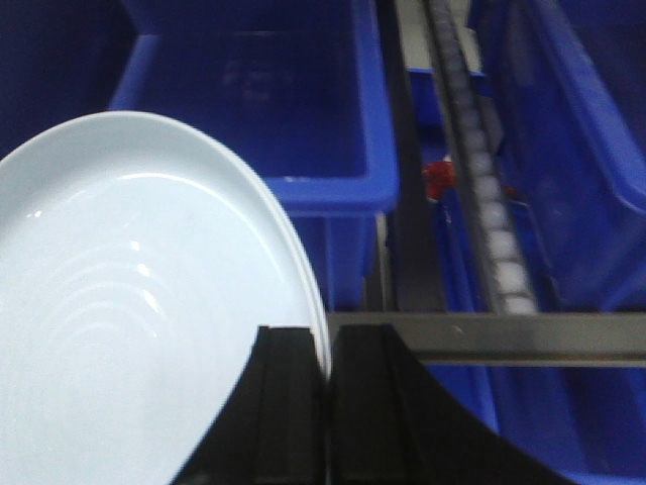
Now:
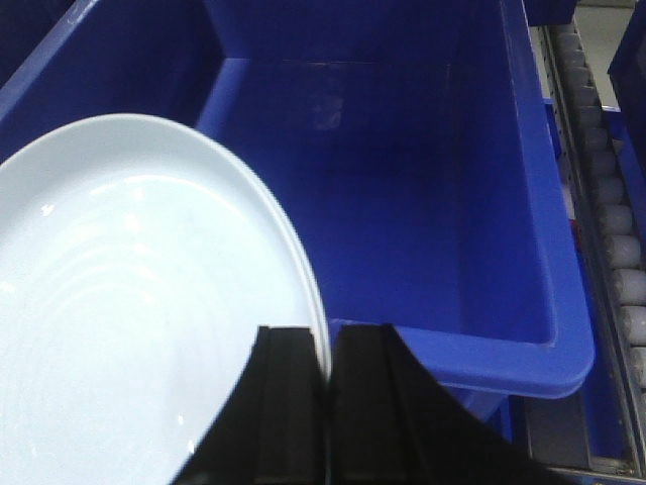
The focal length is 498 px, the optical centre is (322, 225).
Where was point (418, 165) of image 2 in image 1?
[308, 106]
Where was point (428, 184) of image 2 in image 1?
[316, 120]
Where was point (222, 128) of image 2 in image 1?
[138, 91]
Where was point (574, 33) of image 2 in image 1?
out of view
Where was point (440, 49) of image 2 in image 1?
[326, 13]
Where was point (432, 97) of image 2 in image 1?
[321, 54]
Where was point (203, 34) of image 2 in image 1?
[115, 13]
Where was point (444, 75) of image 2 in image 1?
[332, 36]
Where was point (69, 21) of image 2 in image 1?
out of view
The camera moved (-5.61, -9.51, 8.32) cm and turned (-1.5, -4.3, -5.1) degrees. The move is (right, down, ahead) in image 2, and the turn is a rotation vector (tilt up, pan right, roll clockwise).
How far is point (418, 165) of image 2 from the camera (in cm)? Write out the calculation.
In image 1: (308, 106)
Lens distortion: small
Without the rotation = (308, 106) rotated by (1.5, 4.3, 5.1) degrees = (357, 93)
Disparity in y = 93 - 165 = -72 px
Pixels from centre = 93 - 225 = -132 px
Depth = (focal length * move down - pixels from centre * move ahead) / disparity = (498 * (-9.51) - (-132) * 8.32) / (-72) = (-4735.98 - (-1098.24)) / (-72) = -3637.74 / (-72) = 50.5 cm
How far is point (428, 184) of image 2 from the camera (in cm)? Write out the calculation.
In image 1: (316, 120)
Lens distortion: small
Without the rotation = (316, 120) rotated by (1.5, 4.3, 5.1) degrees = (363, 108)
Disparity in y = 108 - 184 = -76 px
Pixels from centre = 108 - 225 = -117 px
Depth = (focal length * move down - pixels from centre * move ahead) / disparity = (498 * (-9.51) - (-117) * 8.32) / (-76) = (-4735.98 - (-973.44)) / (-76) = -3762.54 / (-76) = 49.5 cm
